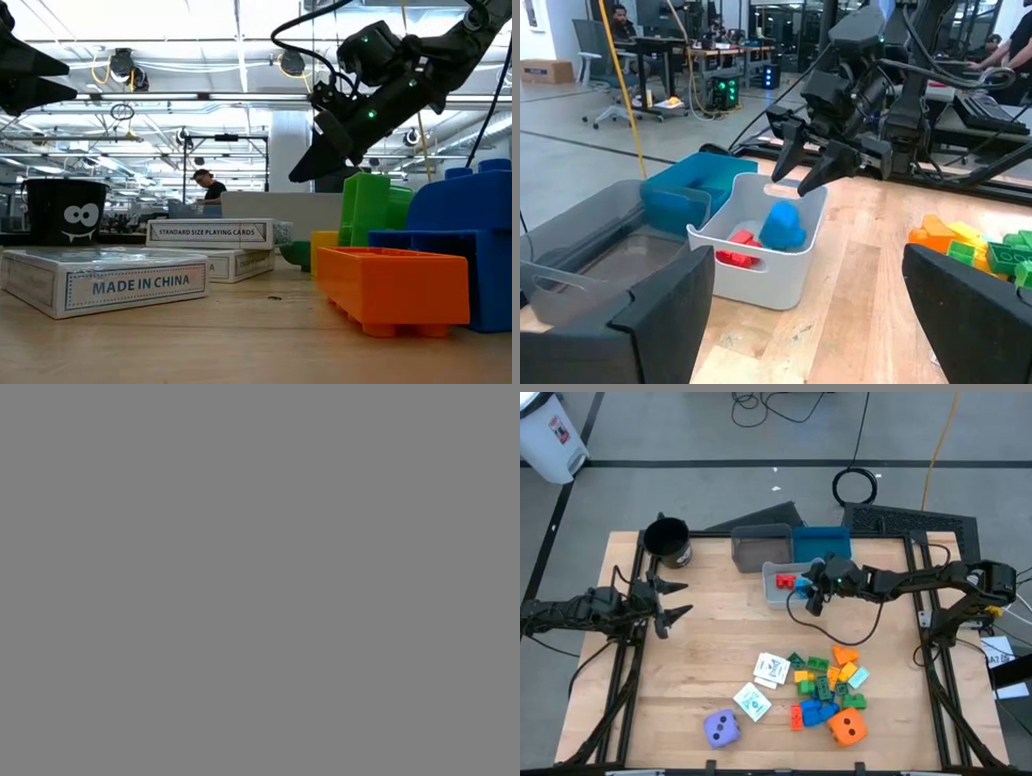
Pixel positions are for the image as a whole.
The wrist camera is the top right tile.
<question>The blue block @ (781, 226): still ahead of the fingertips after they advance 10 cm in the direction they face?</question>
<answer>yes</answer>
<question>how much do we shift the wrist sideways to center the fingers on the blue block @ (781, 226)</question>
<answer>0.2 cm left</answer>
